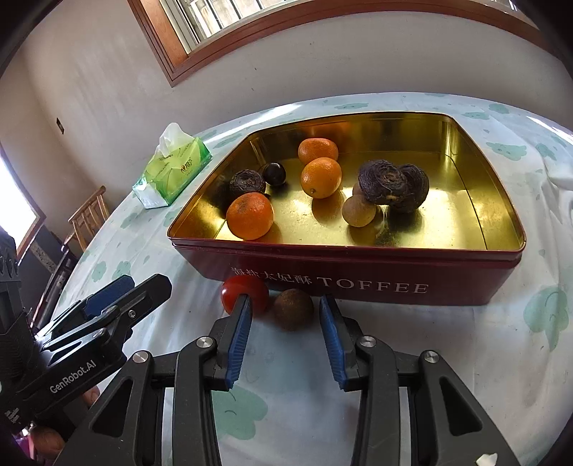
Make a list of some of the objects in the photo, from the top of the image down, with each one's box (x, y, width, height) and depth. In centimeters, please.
- red gold tin box: [168, 112, 357, 193], 12.0 cm
- green tissue pack: [133, 123, 78, 86], 32.1 cm
- brown round fruit: [298, 138, 40, 27], 20.4 cm
- brown round fruit: [300, 157, 42, 42], 17.9 cm
- dark purple wrinkled fruit: [358, 160, 50, 45], 12.9 cm
- dark purple wrinkled fruit: [262, 162, 24, 25], 22.5 cm
- dark purple wrinkled fruit: [390, 164, 39, 49], 13.4 cm
- dark purple wrinkled fruit: [229, 170, 37, 30], 21.6 cm
- brown round fruit: [226, 192, 48, 49], 17.0 cm
- brown round fruit: [342, 195, 34, 33], 15.1 cm
- red tomato: [221, 275, 48, 41], 13.0 cm
- brown round fruit: [271, 289, 43, 42], 11.7 cm

